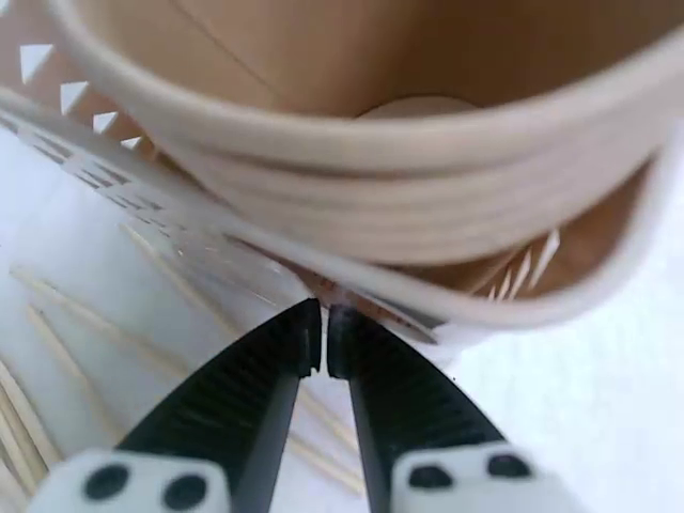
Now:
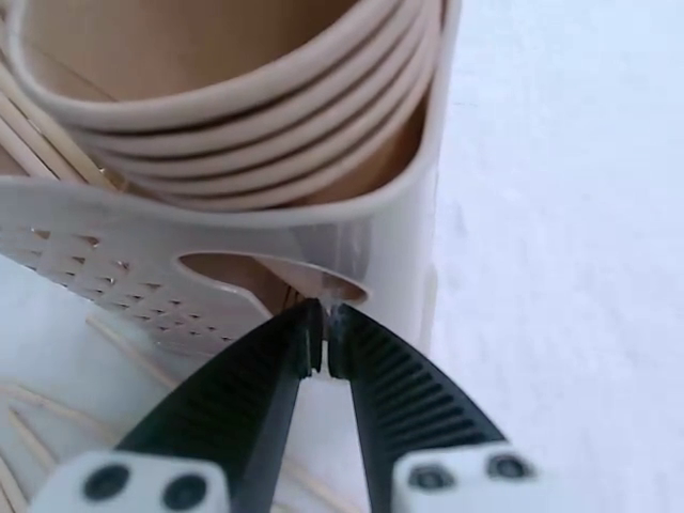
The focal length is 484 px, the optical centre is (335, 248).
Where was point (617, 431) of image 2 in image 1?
[669, 439]
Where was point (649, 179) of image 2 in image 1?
out of view
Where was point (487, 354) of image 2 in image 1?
[548, 336]
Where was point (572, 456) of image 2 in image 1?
[617, 457]
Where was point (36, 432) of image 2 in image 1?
[58, 332]
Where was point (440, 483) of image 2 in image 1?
on the gripper
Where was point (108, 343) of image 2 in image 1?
[139, 251]
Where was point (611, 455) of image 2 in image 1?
[658, 463]
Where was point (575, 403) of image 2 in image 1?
[632, 404]
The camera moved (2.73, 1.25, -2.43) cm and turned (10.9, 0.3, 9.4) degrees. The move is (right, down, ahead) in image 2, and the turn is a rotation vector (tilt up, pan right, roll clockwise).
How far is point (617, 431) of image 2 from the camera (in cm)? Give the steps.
Match in image 1: (669, 439)
Lens distortion: small
Corrected for the turn = (669, 439) rotated by (-10.9, -0.3, -9.4) degrees = (731, 489)
Disparity in x = 731 - 617 = 114 px
Pixels from centre = 731 - 335 = 396 px
Depth = (focal length * move right - pixels from centre * move ahead) / disparity = (484 * 2.73 - 396 * (-2.43)) / 114 = (1321.32 - (-962.28)) / 114 = 2283.6 / 114 = 20.0 cm
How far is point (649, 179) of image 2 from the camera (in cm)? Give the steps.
Match in image 1: out of view, so can't triangulate
Depth ~ 25.0 cm
